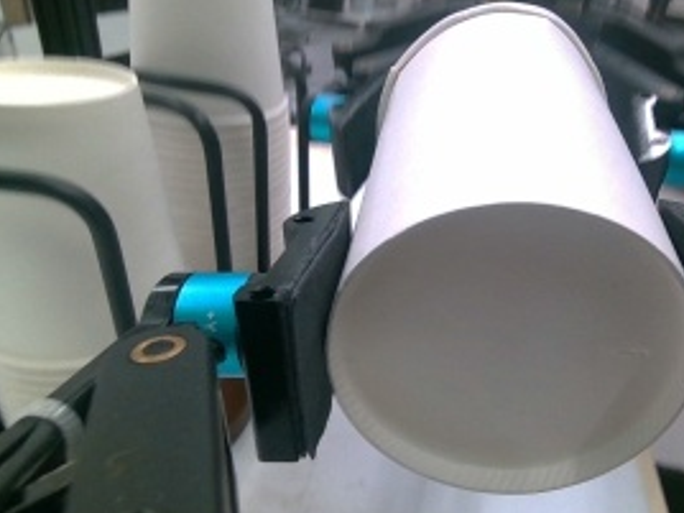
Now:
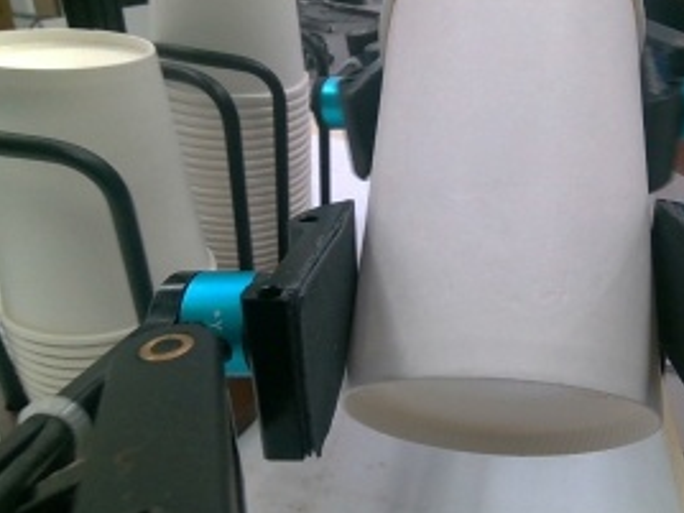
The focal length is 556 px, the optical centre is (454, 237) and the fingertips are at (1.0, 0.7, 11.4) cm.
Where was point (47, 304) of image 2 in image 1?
[26, 331]
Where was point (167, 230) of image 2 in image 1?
[148, 258]
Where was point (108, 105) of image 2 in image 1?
[89, 138]
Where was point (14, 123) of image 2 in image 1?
out of view
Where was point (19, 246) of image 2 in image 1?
out of view
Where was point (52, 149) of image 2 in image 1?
[34, 183]
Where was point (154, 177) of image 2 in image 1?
[136, 206]
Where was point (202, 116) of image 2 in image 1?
[182, 140]
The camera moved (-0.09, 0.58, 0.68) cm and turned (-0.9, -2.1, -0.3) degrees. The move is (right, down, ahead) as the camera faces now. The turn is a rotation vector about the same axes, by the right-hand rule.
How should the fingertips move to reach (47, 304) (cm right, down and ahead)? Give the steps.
Match in image 1: (26, 331)
Lens distortion: small
With the camera's turn undone = (26, 331) rotated by (0.9, 2.1, 0.3) degrees = (58, 318)
Parallax in y = 318 - 304 = 14 px
Pixels from centre = 318 - 237 = 81 px
Depth = (focal length × move down - pixels from centre × move ahead) / parallax = (556 × 0.58 - 81 × 0.68) / 14 = (322.48 - 55.08) / 14 = 267.4 / 14 = 19.1 cm
Right of the camera ≈ -14.2 cm
Down from the camera ≈ 2.3 cm
Offset = (right, down, depth) - fingertips = (-14.2, 2.3, 19.1) - (1.0, 0.7, 11.4) = (-15.2, 1.6, 7.7) cm
Would the fingertips close on that exact spot? no
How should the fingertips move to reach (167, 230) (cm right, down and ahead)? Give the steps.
Match in image 1: (148, 258)
Lens distortion: small
With the camera's turn undone = (148, 258) rotated by (0.9, 2.1, 0.3) degrees = (174, 247)
Parallax in y = 247 - 230 = 17 px
Pixels from centre = 247 - 237 = 10 px
Depth = (focal length × move down - pixels from centre × move ahead) / parallax = (556 × 0.58 - 10 × 0.68) / 17 = (322.48 - 6.8) / 17 = 315.68 / 17 = 18.6 cm
Right of the camera = (x - centre x) × depth / focal length = (167 - 454) × 18.6 / 556 = -9.6 cm
Down from the camera = (y - centre y) × depth / focal length = (230 - 237) × 18.6 / 556 = -0.2 cm
Offset = (right, down, depth) - fingertips = (-9.6, -0.2, 18.6) - (1.0, 0.7, 11.4) = (-10.6, -0.9, 7.2) cm
Would the fingertips close on that exact spot? no
